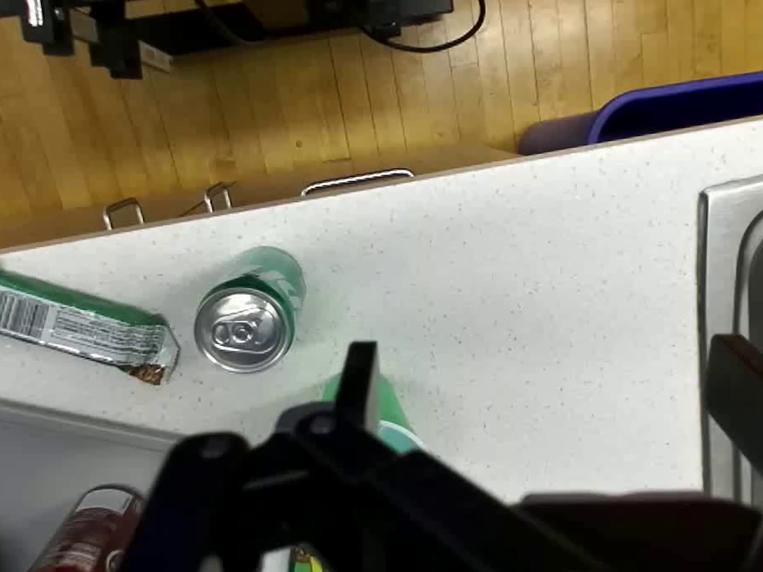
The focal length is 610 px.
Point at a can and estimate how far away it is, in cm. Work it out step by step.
Pixel: (250, 307)
Edges: (222, 282), (290, 345)
Size in pixels = √((290 - 222)² + (345 - 282)²) = 93 px
Actual size ≈ 5.2 cm
Depth = focal length × actual size / size in pixels = 610 × 5.2 / 93 = 34.1 cm
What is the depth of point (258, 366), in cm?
35.8
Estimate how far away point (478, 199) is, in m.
0.45
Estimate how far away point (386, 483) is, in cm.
9.0
